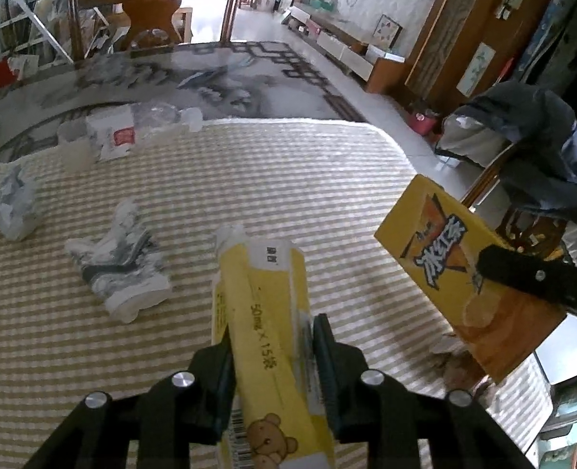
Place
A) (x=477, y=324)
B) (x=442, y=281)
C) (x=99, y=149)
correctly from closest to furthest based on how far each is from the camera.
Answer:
(x=477, y=324) < (x=442, y=281) < (x=99, y=149)

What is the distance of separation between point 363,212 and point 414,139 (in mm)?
2085

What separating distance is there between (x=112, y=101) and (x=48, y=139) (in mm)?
116

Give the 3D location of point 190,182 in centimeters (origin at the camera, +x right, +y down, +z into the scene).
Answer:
(-10.1, -5.4, 29.0)

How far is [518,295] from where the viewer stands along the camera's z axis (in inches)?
4.70

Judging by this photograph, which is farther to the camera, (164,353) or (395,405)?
(164,353)

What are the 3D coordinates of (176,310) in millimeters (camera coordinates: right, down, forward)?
(-87, 59, 212)

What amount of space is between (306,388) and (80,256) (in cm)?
18.5

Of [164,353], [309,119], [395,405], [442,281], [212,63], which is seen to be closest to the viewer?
[395,405]

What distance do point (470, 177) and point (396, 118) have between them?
0.775 meters

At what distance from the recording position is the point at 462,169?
2.027m

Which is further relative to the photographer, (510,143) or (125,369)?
(510,143)

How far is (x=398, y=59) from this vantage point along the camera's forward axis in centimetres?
217.9

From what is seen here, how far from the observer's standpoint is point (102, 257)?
18.2 cm

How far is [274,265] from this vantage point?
0.127m

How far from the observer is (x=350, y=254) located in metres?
0.283

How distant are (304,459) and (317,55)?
3332 millimetres

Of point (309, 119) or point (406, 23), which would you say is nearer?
point (309, 119)

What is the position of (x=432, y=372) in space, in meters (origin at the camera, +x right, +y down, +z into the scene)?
(0.134, 0.125, 0.226)

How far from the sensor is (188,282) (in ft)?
0.750

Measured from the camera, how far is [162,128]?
0.297m

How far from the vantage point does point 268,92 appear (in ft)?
1.452

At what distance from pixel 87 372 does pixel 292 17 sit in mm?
4155
